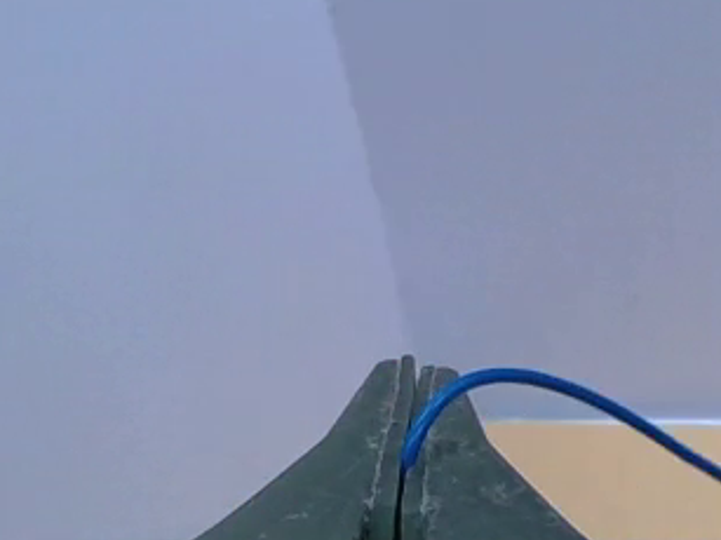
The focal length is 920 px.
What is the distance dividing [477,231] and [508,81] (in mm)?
146

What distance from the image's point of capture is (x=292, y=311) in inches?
26.68

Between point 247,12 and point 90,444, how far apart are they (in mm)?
307

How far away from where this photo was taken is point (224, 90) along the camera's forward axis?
0.600 m

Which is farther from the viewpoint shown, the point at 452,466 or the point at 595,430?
the point at 595,430

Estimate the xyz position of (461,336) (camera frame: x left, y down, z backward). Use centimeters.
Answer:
(-9.8, 6.4, -87.9)

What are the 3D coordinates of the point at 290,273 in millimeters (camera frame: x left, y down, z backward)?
(50, 3, -676)

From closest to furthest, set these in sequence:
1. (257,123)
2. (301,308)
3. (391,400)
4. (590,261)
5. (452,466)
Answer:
(452,466) → (391,400) → (257,123) → (301,308) → (590,261)

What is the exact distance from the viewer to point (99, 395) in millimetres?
482

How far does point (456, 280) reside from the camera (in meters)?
0.843

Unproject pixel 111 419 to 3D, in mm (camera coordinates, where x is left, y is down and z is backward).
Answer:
(128, 77, -489)

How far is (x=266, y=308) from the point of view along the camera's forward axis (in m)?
0.645

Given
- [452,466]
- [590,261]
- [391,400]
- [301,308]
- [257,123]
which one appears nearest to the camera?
[452,466]

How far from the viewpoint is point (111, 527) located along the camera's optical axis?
1.595ft

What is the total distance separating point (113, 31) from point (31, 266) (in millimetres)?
139

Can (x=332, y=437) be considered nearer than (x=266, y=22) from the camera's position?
Yes

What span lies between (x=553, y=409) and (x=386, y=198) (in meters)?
0.260

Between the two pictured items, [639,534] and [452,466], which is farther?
[639,534]

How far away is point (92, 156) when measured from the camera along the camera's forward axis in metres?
0.482

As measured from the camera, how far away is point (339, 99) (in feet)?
2.504

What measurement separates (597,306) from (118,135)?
1.539 feet

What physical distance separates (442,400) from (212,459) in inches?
18.77

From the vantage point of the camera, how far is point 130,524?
0.500 metres
